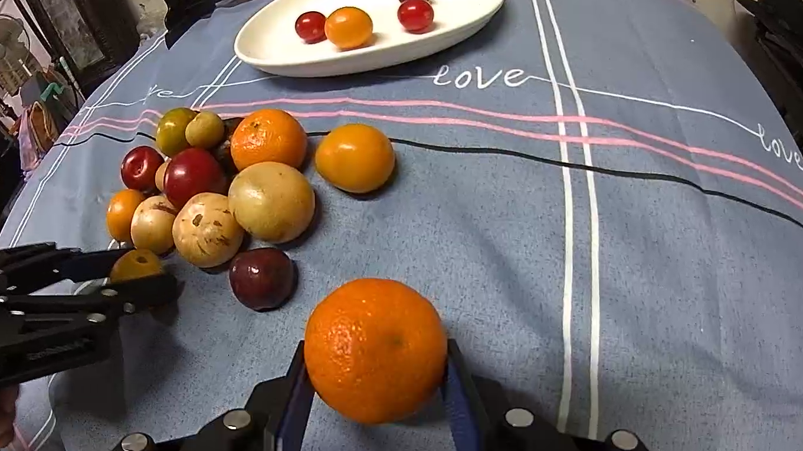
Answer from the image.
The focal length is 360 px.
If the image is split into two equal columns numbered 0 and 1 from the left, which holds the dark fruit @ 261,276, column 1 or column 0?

Column 0.

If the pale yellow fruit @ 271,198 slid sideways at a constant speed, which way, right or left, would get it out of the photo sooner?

Left.

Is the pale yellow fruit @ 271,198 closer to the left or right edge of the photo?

Left.

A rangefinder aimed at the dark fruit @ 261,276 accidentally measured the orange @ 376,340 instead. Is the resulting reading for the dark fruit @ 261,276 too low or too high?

Too low.

